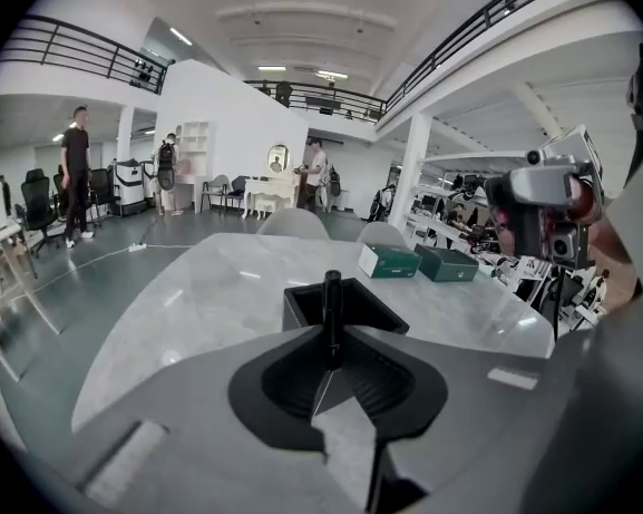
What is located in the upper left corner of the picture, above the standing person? It is a dark railing along an upper level.
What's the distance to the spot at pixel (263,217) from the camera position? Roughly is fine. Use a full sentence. The depth of the spot at pixel (263,217) is 11 feet.
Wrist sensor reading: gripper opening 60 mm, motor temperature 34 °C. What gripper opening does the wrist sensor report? The reported gripper opening is 60 mm.
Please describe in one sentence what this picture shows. A wide-angle view from a gripper shows a pale marble-patterned table bearing a black open container and green boxes, with several people standing in a spacious white room beyond it.
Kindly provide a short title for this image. Gripper View of a Spacious Workspace
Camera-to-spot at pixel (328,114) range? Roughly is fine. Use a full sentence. From where the picture was taken, the spot at pixel (328,114) is about 14 feet away.
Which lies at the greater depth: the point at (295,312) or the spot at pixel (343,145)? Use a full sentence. Comparing the point at (295,312) with the spot at pixel (343,145), the object at greater depth is the spot at pixel (343,145).
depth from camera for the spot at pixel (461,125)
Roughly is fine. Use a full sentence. Seen from the camera, the spot at pixel (461,125) lies at a depth of 7 feet.
